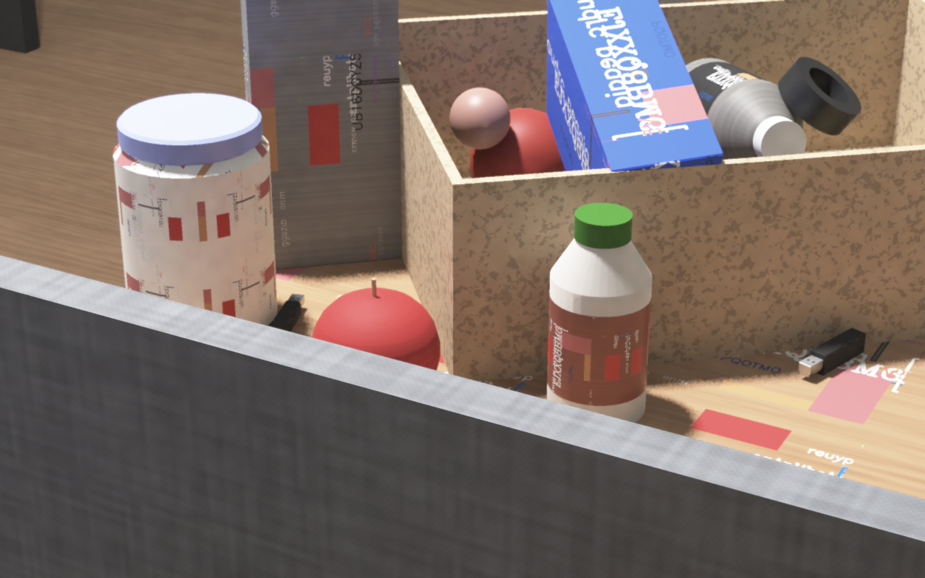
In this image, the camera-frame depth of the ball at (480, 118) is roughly 43.0 inches.
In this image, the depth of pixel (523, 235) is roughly 36.4 inches.
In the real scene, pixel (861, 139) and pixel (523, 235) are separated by 17.6 inches, point to point.
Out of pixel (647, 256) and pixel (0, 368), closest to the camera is pixel (0, 368).
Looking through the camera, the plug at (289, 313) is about 39.8 inches away.
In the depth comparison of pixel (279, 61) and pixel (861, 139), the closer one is pixel (279, 61).
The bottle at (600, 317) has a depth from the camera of 34.7 inches.
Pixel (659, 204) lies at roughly 36.8 inches from the camera.
